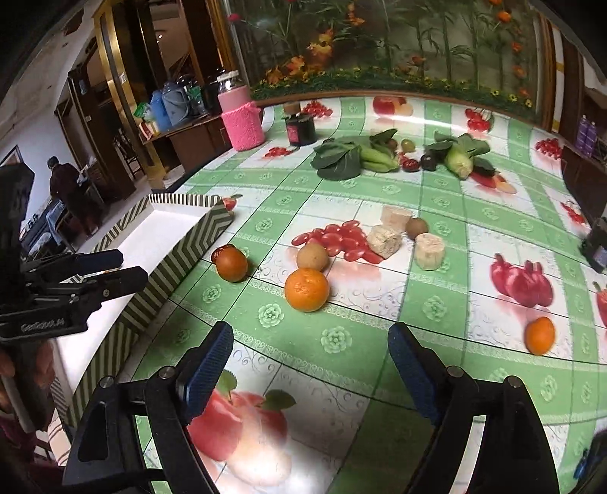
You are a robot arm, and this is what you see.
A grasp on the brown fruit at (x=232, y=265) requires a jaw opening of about 0.032 m.
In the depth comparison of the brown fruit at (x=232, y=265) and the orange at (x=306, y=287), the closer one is the orange.
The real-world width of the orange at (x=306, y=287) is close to 0.033 m.
